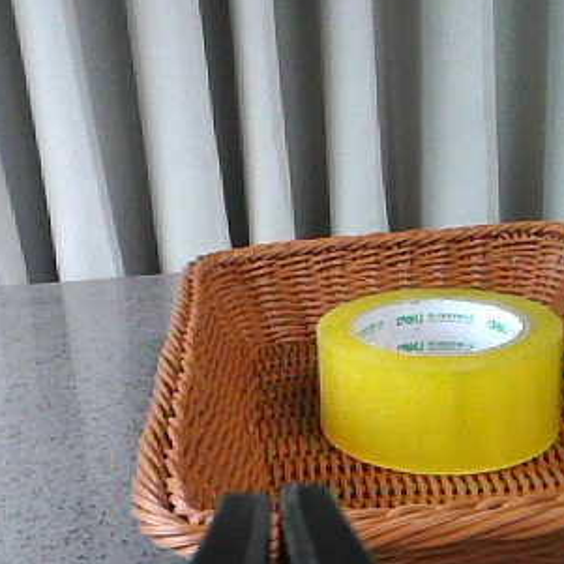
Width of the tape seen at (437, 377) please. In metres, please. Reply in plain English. Edge to edge, the tape seen at (437, 377) spans 0.107 metres.
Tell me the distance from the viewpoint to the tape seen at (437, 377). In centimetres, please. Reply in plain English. The depth of the tape seen at (437, 377) is 37.6 centimetres.
